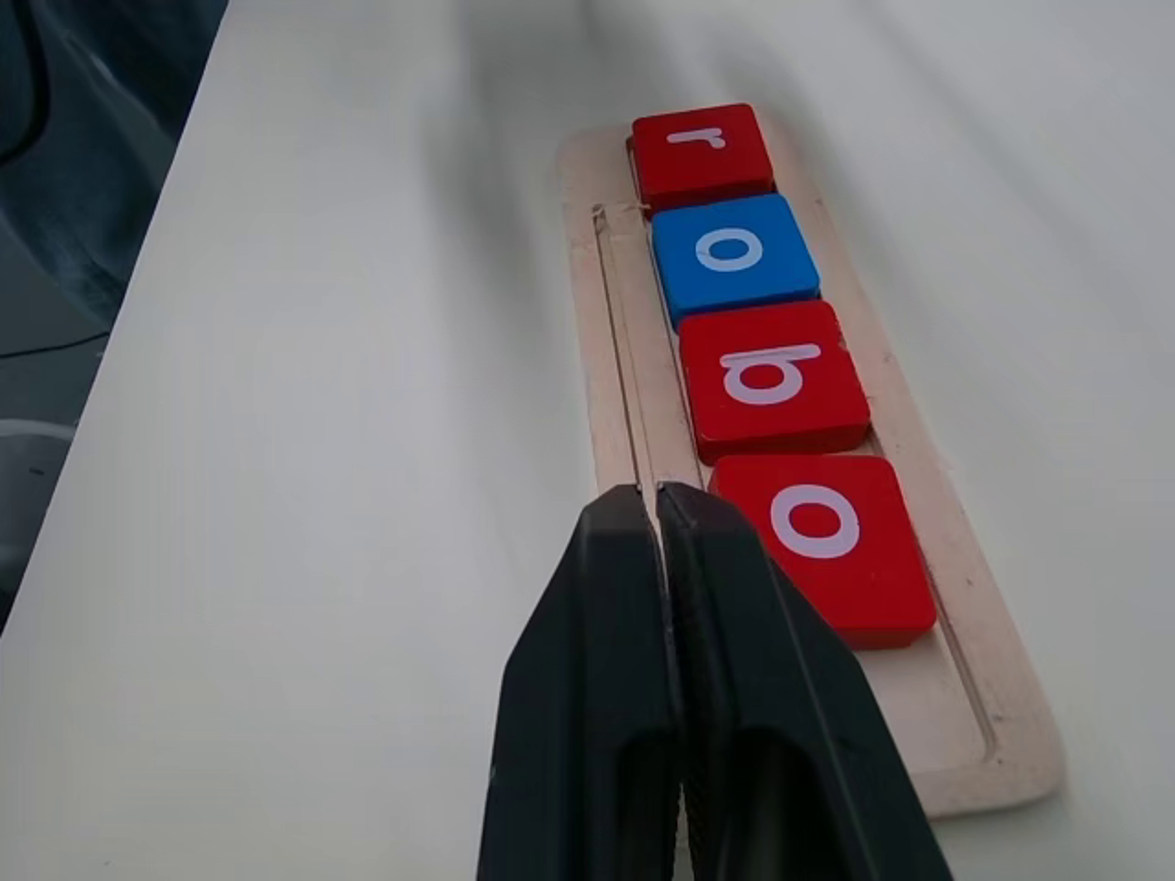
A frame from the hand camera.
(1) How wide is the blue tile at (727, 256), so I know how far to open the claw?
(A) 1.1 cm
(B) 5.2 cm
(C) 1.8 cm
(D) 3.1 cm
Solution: D
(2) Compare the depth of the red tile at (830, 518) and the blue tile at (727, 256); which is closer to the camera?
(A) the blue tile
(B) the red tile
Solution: B
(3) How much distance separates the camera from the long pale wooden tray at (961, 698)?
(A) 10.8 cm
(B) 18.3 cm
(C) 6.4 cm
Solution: A
